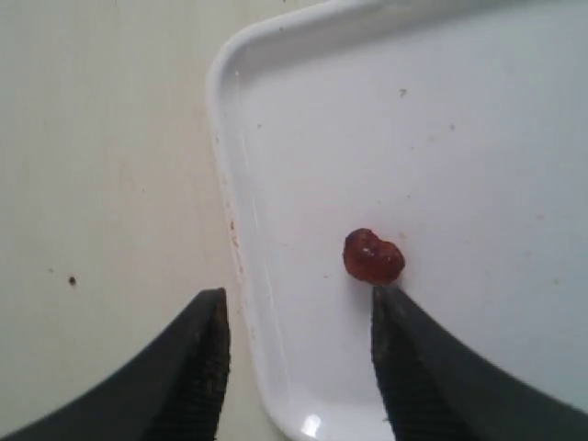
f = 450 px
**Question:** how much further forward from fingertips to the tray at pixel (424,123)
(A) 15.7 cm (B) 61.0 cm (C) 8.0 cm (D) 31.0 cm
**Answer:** C

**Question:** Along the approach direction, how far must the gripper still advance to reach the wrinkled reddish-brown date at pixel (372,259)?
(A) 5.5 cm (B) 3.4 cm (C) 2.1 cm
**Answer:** A

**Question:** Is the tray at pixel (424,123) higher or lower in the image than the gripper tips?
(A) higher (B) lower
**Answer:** A

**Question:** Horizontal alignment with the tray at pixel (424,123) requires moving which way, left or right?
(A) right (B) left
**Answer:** A

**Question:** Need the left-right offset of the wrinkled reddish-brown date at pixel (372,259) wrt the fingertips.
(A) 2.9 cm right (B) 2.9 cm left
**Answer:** A

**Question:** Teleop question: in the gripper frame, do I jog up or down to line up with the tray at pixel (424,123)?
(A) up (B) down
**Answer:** A

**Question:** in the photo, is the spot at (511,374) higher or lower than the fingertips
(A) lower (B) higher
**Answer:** A

